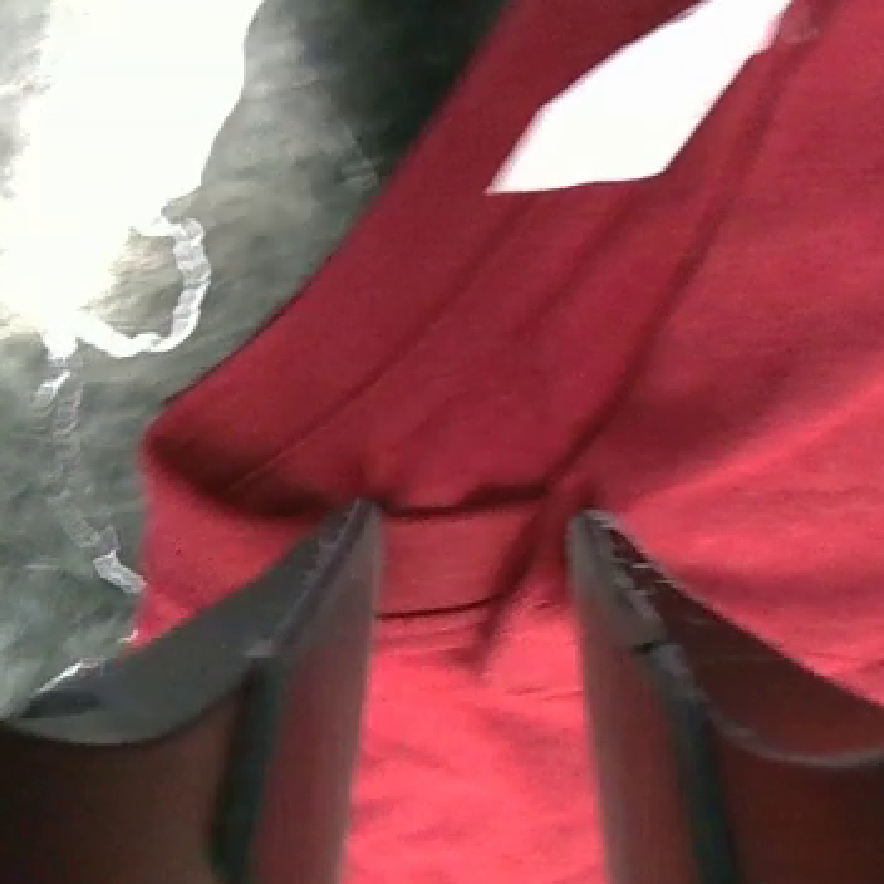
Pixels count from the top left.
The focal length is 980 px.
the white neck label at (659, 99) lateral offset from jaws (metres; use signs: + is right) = +0.02
